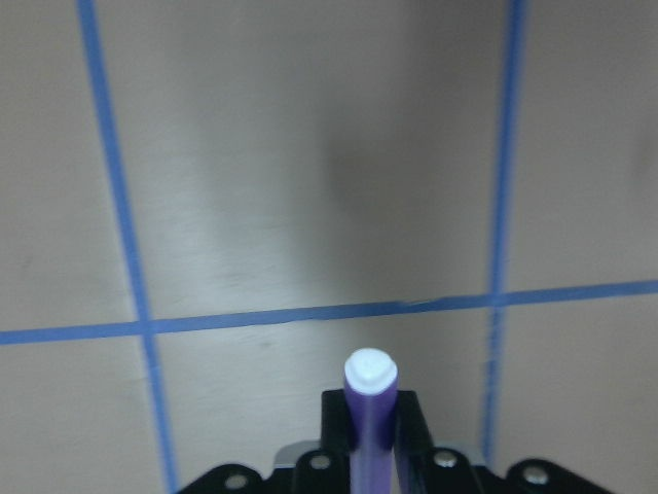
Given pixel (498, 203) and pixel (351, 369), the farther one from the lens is pixel (498, 203).
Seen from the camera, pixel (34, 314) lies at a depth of 331 mm.
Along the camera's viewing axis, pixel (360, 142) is 316 mm out.
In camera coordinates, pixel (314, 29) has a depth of 299 mm.
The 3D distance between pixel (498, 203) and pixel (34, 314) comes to 333 mm.
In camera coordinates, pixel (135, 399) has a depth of 353 mm.
